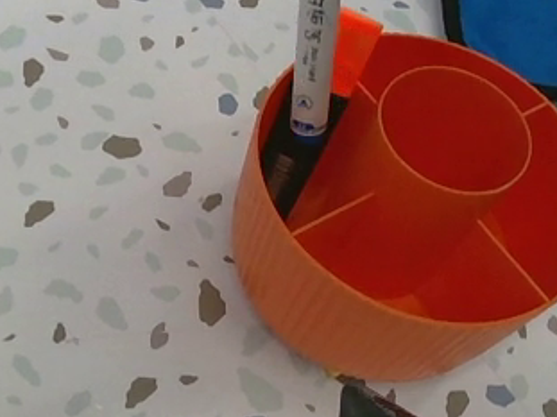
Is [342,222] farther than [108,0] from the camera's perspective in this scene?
No

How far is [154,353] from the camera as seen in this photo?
32.8 cm

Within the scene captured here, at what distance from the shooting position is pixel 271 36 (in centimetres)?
45.6

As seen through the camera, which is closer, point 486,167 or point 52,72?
point 486,167

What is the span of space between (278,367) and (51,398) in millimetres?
111

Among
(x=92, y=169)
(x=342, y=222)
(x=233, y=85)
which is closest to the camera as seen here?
(x=342, y=222)

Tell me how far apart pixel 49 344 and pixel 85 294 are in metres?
0.031

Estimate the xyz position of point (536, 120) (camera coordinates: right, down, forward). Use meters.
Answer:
(0.115, -0.038, 0.342)

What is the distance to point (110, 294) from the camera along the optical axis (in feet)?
1.105

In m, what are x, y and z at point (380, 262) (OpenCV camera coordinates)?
(0.044, 0.024, 0.319)

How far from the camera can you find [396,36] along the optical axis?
0.345 meters

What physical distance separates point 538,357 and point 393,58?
0.581 feet

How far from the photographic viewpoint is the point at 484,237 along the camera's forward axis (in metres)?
0.295

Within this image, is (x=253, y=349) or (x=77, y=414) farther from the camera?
(x=253, y=349)

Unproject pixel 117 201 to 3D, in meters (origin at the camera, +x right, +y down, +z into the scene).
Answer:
(-0.086, -0.004, 0.365)

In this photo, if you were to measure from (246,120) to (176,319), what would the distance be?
0.438 feet

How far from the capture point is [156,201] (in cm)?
37.2

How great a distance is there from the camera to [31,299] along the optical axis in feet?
1.061

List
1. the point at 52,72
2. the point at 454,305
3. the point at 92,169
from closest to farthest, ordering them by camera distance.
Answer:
the point at 454,305 → the point at 92,169 → the point at 52,72

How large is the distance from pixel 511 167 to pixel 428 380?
124 mm

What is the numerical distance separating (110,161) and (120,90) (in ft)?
0.165

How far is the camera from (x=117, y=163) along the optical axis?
377mm

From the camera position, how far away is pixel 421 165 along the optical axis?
32.8cm
